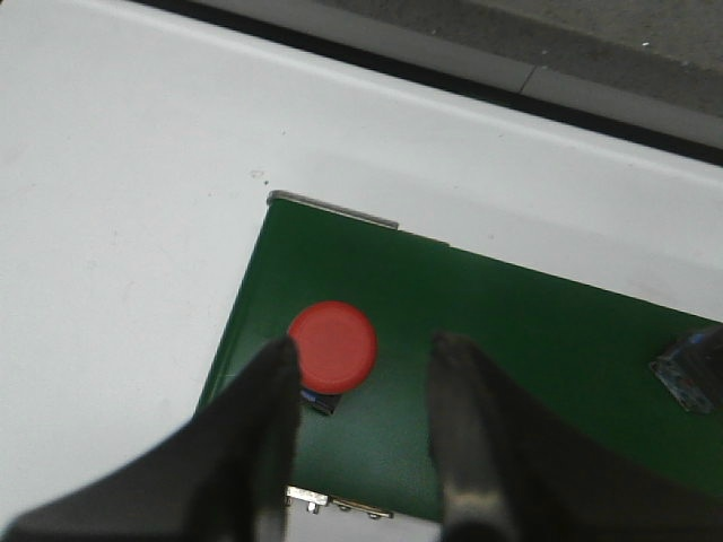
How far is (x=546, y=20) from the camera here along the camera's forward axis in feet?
1.192

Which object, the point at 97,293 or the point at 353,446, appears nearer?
the point at 353,446

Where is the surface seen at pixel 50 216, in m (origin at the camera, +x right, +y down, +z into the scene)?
(-0.211, -0.020, 0.378)

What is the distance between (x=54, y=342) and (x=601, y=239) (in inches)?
15.06

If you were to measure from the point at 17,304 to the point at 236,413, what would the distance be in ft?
1.093

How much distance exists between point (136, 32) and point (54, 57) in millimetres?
63

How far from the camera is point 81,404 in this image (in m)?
0.338

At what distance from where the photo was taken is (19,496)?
31.7cm

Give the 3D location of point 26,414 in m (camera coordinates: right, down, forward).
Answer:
(-0.200, 0.101, 0.332)

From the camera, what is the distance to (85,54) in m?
0.426

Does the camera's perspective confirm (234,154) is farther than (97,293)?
Yes

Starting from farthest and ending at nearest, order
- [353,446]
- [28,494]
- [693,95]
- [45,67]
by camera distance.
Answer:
[45,67]
[693,95]
[28,494]
[353,446]

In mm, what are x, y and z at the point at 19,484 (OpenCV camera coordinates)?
(-196, 137, 319)

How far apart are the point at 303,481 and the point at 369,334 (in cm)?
8.4

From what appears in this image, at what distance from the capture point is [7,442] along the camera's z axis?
1.070 feet

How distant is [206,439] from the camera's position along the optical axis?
79mm

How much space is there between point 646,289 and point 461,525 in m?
0.364

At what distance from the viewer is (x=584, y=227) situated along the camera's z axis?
0.419m

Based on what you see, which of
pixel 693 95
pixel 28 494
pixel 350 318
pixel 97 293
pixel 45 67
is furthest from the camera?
pixel 45 67

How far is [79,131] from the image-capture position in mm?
403

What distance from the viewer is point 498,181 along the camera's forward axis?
42.7 centimetres

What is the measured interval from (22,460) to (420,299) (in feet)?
0.818

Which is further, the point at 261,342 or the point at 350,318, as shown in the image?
the point at 261,342
